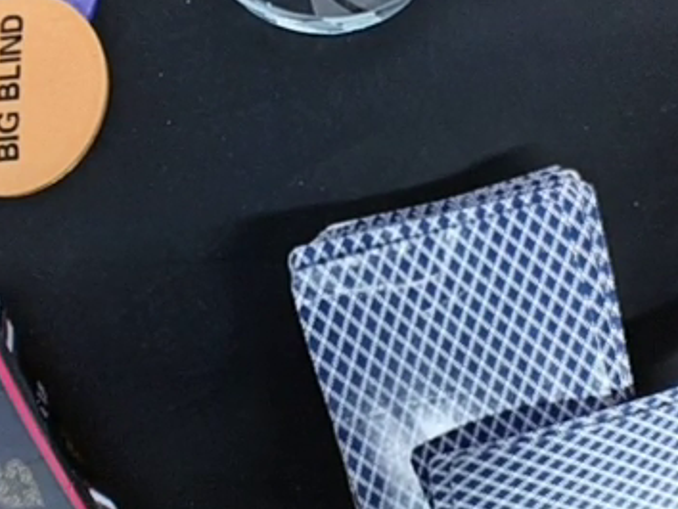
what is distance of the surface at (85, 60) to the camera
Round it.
I'd say 0.14 m.
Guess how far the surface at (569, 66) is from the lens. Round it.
Depth: 0.16 m.
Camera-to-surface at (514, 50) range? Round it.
It's 0.16 m away.
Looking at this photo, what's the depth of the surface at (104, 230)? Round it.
Close to 0.15 m.
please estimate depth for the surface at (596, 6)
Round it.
The camera is 0.16 m from the surface at (596, 6).
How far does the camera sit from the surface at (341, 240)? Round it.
0.13 m, roughly.
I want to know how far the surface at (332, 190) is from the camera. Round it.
It's about 0.15 m away.
